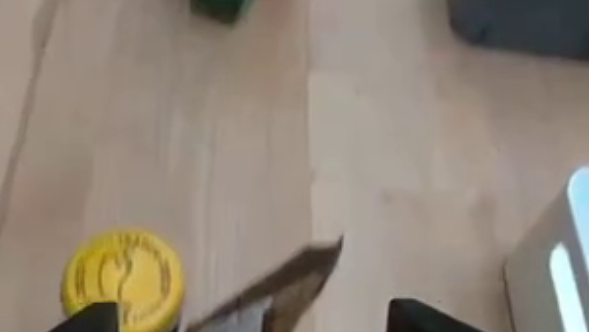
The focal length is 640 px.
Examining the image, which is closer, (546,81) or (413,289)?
(413,289)

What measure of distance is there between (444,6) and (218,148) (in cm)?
23.9

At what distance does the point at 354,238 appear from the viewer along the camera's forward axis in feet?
1.319

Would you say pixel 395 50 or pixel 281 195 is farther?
pixel 395 50

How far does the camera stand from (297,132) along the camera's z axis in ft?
1.445

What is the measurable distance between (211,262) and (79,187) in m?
0.095

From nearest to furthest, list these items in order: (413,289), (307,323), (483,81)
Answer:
1. (307,323)
2. (413,289)
3. (483,81)

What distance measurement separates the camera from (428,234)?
1.365 ft

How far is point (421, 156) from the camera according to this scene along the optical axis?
452mm

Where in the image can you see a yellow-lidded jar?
(124,289)

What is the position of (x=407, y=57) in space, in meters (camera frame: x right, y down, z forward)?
(0.081, -0.079, 0.503)

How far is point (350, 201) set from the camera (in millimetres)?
418

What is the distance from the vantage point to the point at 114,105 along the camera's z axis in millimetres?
421

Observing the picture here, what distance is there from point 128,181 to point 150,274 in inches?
6.15

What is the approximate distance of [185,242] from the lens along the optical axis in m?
0.375

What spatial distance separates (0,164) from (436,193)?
281 mm

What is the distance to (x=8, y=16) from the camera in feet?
1.465

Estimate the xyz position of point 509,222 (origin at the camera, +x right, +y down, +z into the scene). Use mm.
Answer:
(136, 38, 435)
